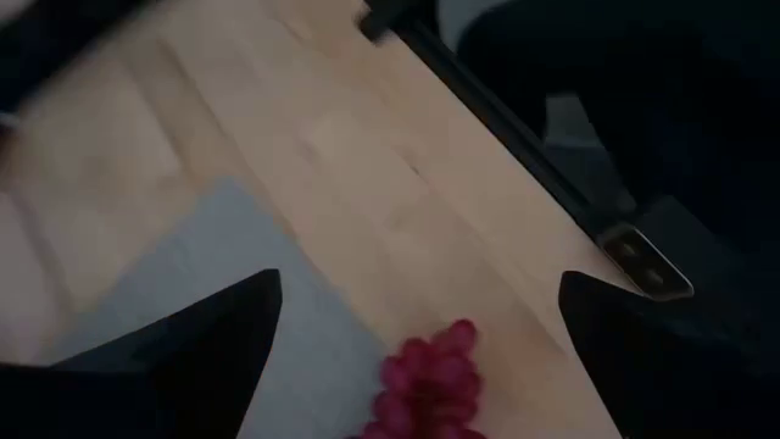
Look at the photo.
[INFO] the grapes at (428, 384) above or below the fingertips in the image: below
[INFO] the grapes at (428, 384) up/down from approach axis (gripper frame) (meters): 0.106 down
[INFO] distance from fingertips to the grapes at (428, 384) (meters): 0.134
